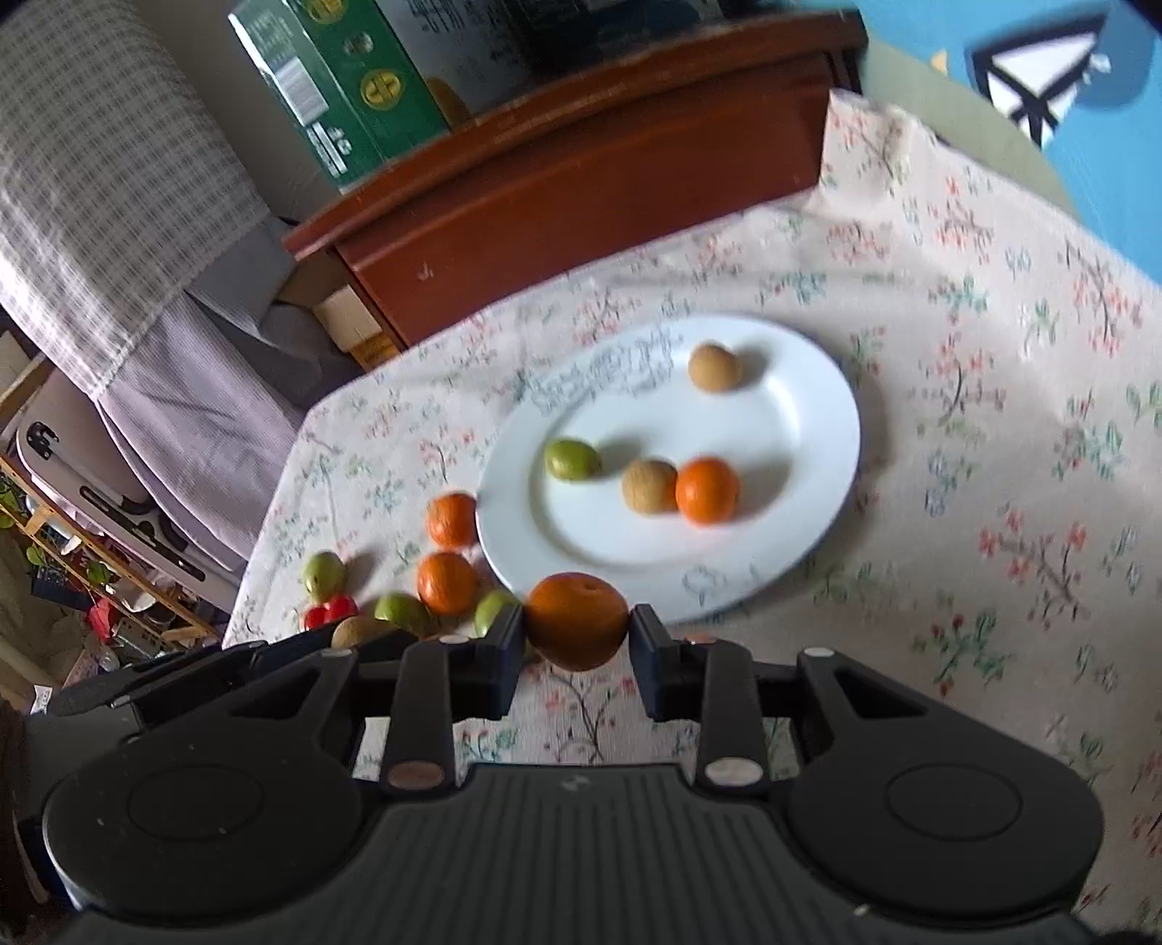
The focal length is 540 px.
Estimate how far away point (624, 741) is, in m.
0.195
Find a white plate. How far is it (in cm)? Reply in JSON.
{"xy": [813, 428], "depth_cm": 23.9}
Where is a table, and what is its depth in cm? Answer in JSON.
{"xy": [1017, 465], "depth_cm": 18.3}
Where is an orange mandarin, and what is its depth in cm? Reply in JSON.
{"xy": [577, 620], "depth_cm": 13.5}
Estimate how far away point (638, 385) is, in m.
0.320
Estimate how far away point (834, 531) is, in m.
0.212
